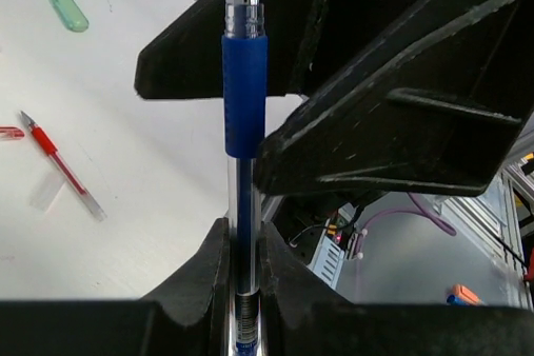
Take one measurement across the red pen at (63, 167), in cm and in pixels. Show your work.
Physical size ≈ 13.4 cm
Edges: (21, 112), (103, 218)
Size in the image = sqrt((103 - 21)^2 + (218 - 112)^2) = 134 px
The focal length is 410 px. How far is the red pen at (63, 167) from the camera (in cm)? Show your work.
Distance = focal length * physical size / size in the image = 410 * 13.4 / 134 = 41.0 cm
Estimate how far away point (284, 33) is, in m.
0.143
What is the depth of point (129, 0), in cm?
59.6
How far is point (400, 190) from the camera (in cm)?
11.2
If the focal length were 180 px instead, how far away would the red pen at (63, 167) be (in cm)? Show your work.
Distance = focal length * physical size / size in the image = 180 * 13.4 / 134 = 18.0 cm
